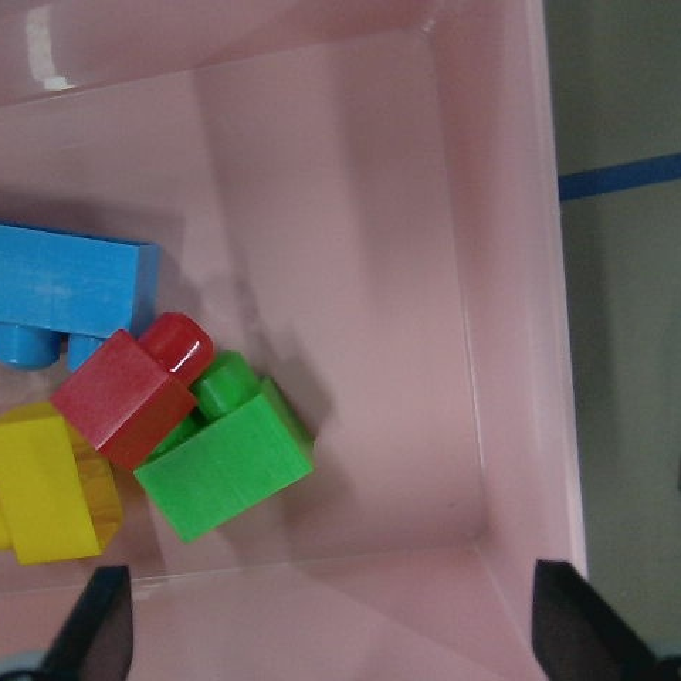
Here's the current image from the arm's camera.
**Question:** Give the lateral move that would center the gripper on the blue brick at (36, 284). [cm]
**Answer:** 10.6 centimeters to the left

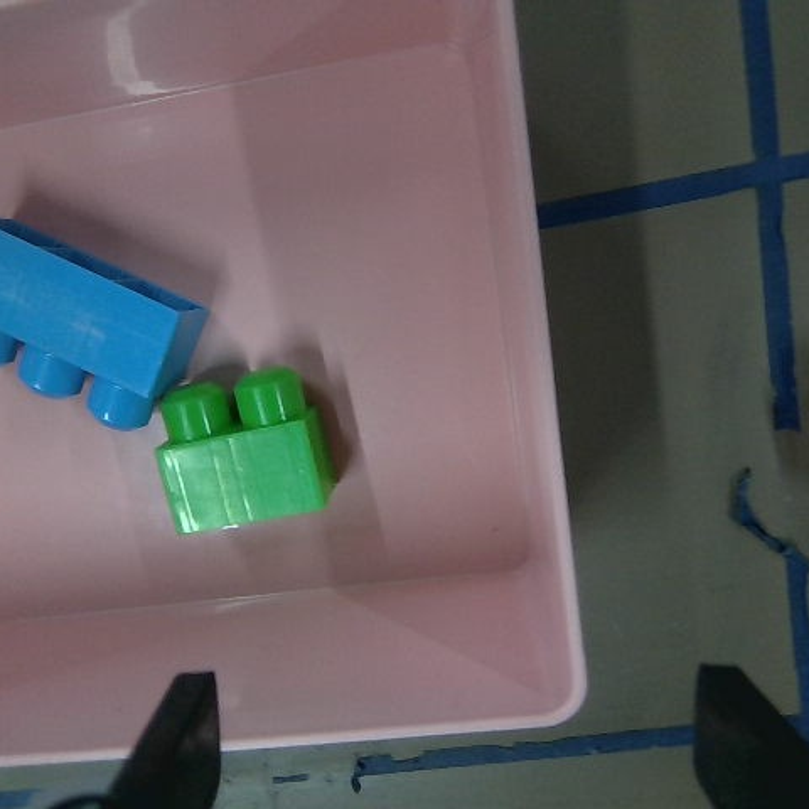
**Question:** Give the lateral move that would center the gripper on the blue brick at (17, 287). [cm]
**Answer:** 15.9 centimeters to the left

